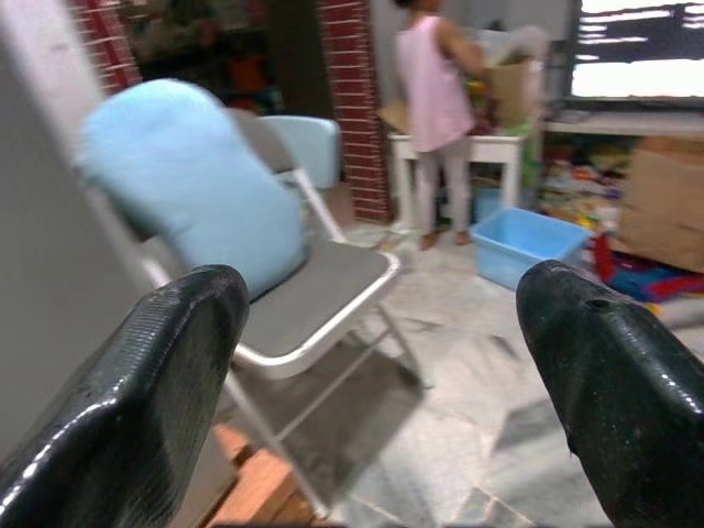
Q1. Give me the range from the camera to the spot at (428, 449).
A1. ~102.6 cm

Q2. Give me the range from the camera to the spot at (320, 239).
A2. ~107.2 cm

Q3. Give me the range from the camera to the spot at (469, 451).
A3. ~100.4 cm

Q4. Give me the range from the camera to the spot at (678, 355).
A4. ~6.2 cm

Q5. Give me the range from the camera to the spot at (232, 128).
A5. ~91.5 cm

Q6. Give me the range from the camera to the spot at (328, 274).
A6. ~94.5 cm

